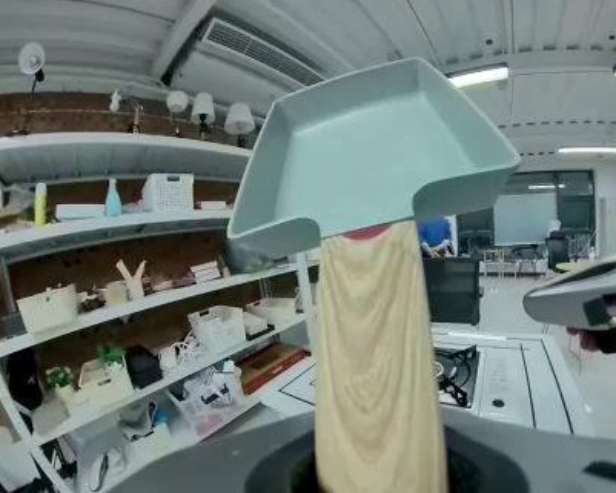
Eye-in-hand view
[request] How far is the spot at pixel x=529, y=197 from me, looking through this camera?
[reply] 380.3 cm, roughly.
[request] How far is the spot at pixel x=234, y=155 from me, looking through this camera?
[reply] 160.1 cm, roughly.
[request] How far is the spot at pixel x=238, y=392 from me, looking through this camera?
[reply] 132.8 cm, roughly.
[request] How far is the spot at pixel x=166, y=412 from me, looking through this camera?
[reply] 108.9 cm, roughly.
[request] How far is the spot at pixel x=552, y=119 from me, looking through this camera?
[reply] 209.5 cm, roughly.
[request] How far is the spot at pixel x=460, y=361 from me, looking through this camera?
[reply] 41.1 cm, roughly.
